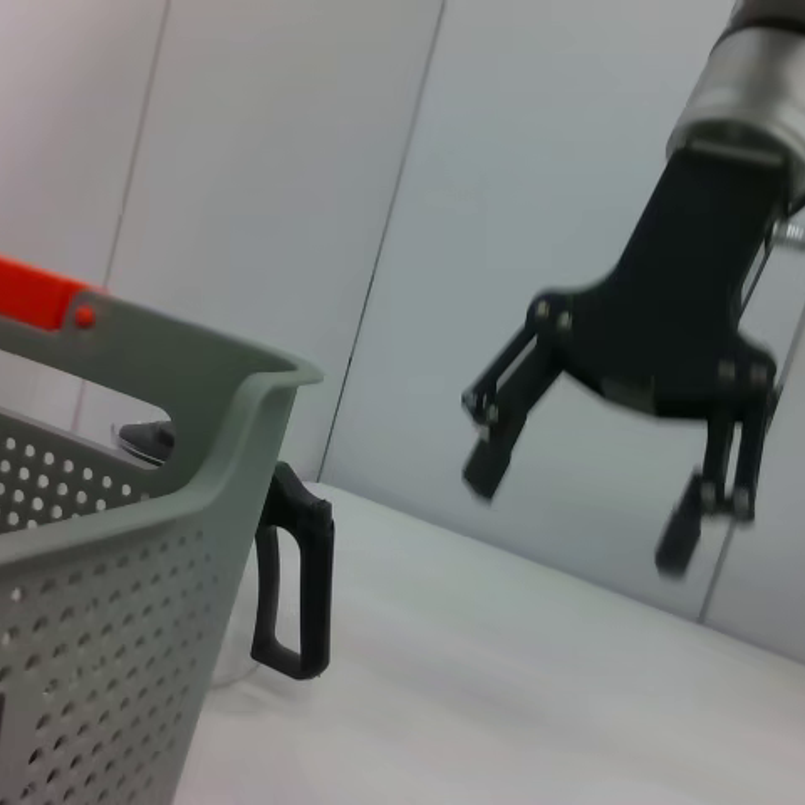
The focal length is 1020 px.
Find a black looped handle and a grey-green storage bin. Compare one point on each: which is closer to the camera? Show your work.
Black looped handle: pixel (294, 510), depth ≈ 51.0 cm
Grey-green storage bin: pixel (72, 569), depth ≈ 26.1 cm
Comparison: 26.1 < 51.0
Answer: grey-green storage bin
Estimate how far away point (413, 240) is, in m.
0.993
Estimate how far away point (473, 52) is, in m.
0.966
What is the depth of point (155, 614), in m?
0.313
